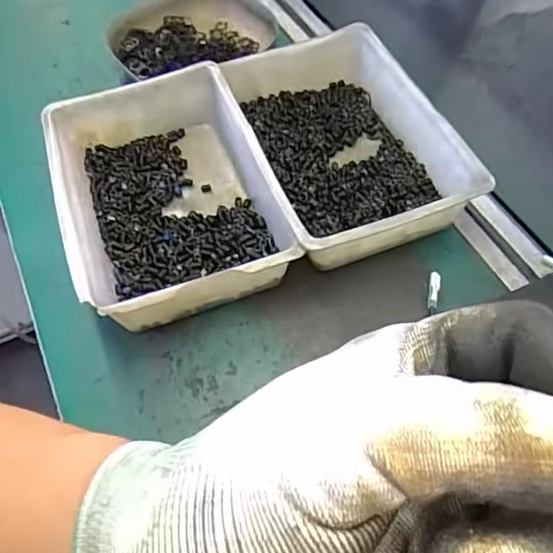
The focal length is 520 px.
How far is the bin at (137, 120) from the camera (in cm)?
37.9
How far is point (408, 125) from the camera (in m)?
0.373
